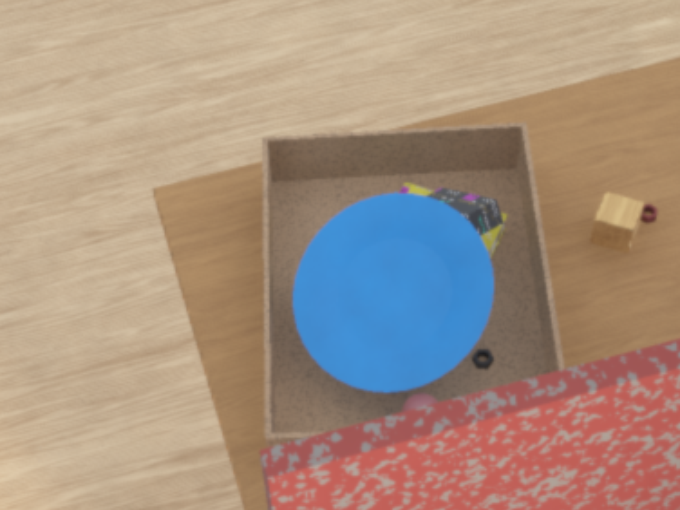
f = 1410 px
What's the camera's distance to the spot at 534,212 (feet)? Round it. Just the number.
=> 5
From where this photo was taken, how far away is the cube at 617,223 (feet)? Round it. Just the number.
=> 5
From the camera, how far is the plate at 393,292 (feet)? Round it. Just the number.
=> 5
